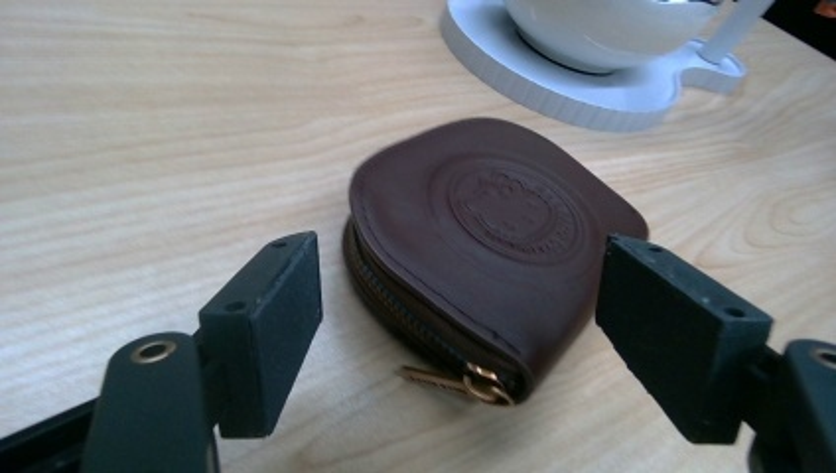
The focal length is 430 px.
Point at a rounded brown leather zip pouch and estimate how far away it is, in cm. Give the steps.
Location: (484, 221)
Opposite edges: (361, 168), (574, 333)
Size in pixels = √((574 - 361)² + (333 - 168)²) = 269 px
True size ≈ 8.1 cm
Distance from the camera = focal length × true size / size in pixels = 430 × 8.1 / 269 = 12.9 cm
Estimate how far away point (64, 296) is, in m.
0.12
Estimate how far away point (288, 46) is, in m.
0.23
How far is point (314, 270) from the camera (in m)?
0.10
